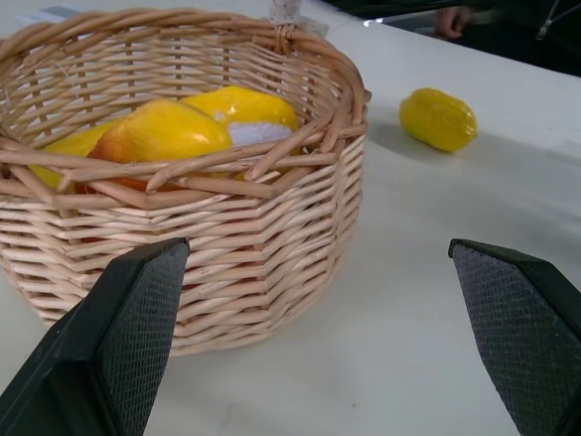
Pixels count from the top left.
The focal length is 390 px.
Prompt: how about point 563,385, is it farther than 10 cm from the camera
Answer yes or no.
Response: no

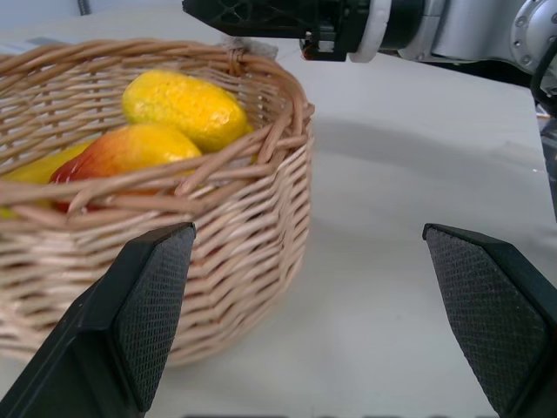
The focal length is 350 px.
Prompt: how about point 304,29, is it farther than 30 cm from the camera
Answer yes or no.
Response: no

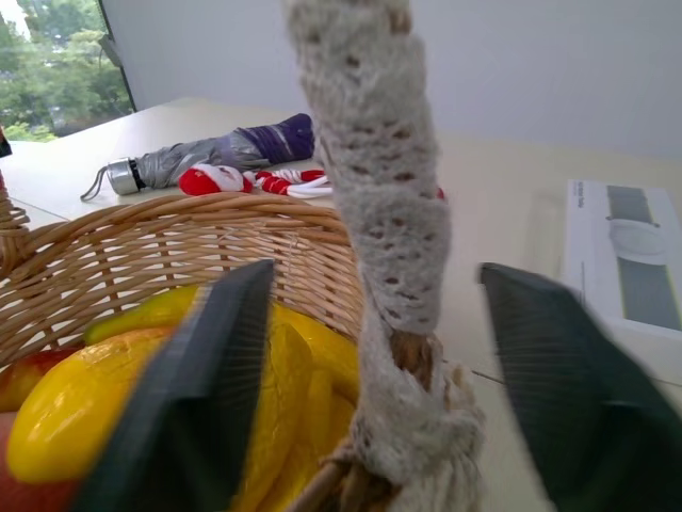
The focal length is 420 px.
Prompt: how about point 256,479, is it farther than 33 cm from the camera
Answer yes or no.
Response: no

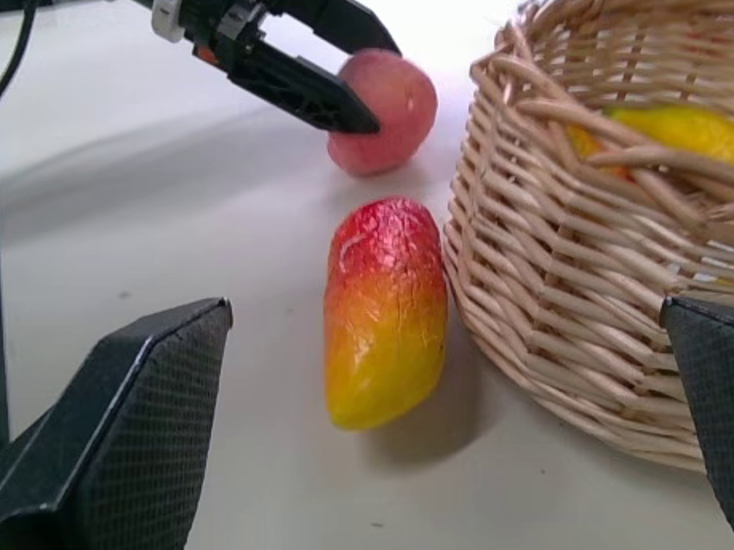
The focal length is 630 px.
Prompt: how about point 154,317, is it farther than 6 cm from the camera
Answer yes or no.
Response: yes

